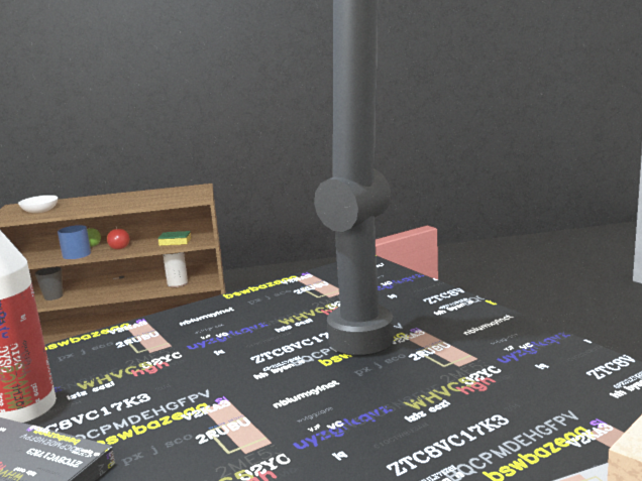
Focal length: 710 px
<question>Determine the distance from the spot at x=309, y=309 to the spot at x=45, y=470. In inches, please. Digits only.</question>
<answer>15.7</answer>
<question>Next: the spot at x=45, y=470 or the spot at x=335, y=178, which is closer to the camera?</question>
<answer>spot at x=45, y=470</answer>
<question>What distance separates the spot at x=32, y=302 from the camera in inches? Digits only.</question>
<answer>26.6</answer>
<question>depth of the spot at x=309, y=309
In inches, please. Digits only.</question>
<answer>35.2</answer>
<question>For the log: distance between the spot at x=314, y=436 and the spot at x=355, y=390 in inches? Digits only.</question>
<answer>3.3</answer>
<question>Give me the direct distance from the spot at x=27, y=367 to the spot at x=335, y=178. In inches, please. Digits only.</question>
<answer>13.8</answer>
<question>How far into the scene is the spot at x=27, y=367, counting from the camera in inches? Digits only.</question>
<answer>26.4</answer>
